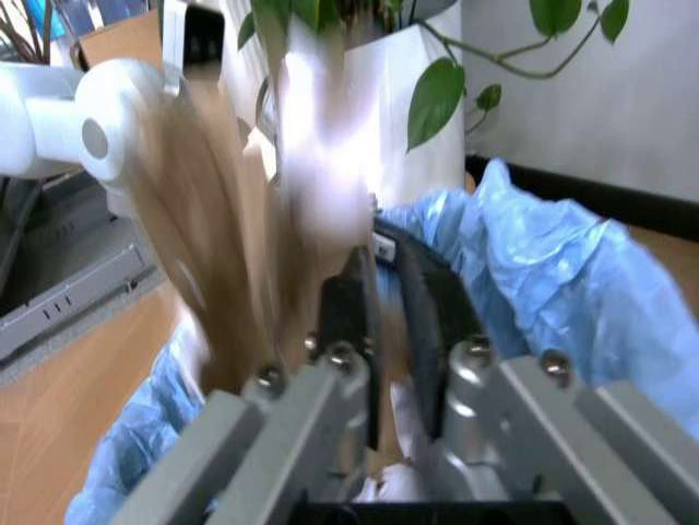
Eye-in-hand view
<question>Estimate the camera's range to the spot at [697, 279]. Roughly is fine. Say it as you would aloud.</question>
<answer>Sixty-four centimetres</answer>
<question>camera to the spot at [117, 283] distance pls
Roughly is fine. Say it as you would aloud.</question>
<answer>One hundred sixteen centimetres</answer>
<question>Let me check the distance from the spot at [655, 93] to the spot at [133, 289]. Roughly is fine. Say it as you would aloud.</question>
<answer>One hundred forty-four centimetres</answer>
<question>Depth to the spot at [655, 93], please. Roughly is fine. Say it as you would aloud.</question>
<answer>Sixty-six centimetres</answer>
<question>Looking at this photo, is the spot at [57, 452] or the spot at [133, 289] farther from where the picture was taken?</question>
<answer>The spot at [133, 289]</answer>
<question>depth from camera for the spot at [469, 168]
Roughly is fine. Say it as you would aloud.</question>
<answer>One hundred six centimetres</answer>
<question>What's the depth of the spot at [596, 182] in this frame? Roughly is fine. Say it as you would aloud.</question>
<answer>Eighty centimetres</answer>
